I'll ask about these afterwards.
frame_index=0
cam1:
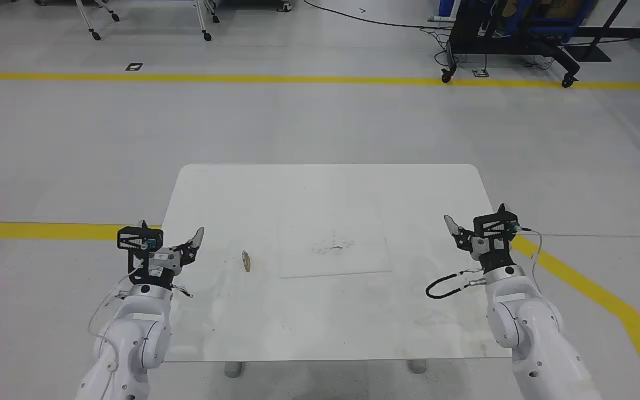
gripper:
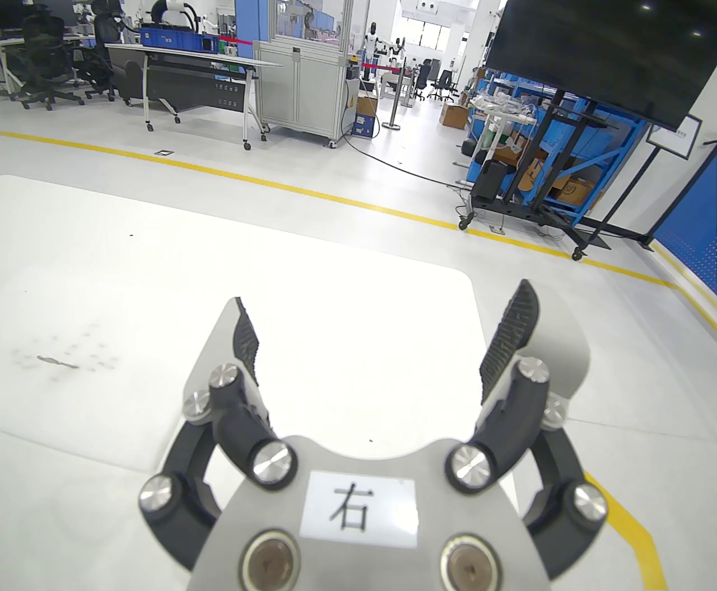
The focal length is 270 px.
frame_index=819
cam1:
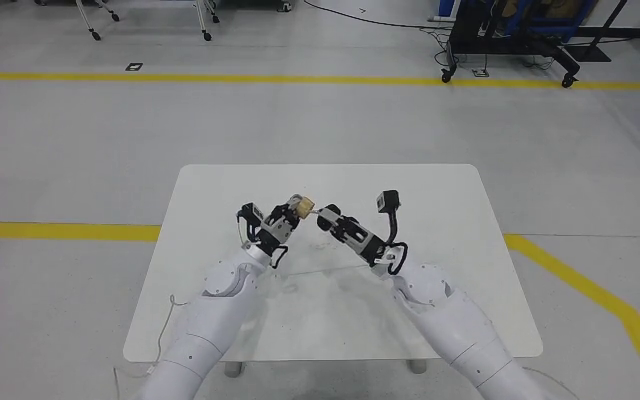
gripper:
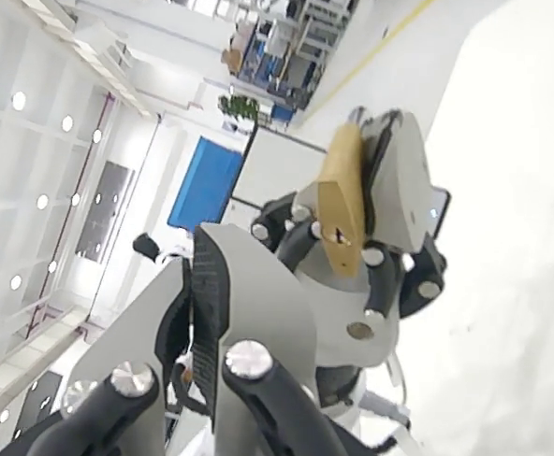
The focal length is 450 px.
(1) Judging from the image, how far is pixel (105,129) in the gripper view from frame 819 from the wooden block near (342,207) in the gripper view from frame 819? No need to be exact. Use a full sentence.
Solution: The vector from pixel (105,129) in the gripper view from frame 819 to the wooden block near (342,207) in the gripper view from frame 819 has a length of 24 ft.
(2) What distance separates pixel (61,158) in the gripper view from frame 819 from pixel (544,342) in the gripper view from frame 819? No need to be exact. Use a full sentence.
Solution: The vector from pixel (61,158) in the gripper view from frame 819 to pixel (544,342) in the gripper view from frame 819 has a length of 23 ft.
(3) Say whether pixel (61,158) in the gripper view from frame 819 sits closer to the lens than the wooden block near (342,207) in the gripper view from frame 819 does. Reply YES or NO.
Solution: NO
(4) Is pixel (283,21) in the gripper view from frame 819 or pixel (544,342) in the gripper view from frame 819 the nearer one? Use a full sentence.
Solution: Of pixel (283,21) in the gripper view from frame 819 and pixel (544,342) in the gripper view from frame 819, the camera is closer to pixel (544,342) in the gripper view from frame 819.
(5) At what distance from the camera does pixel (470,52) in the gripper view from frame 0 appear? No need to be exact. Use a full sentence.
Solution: Pixel (470,52) in the gripper view from frame 0 sits 17 ft from the camera.
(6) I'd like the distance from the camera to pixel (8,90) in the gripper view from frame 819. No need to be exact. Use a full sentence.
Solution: The scene depth at pixel (8,90) in the gripper view from frame 819 is 15 ft.
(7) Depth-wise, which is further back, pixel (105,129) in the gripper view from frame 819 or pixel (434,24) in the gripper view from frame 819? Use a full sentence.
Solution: Out of pixel (105,129) in the gripper view from frame 819 and pixel (434,24) in the gripper view from frame 819, the one further from the camera is pixel (105,129) in the gripper view from frame 819.
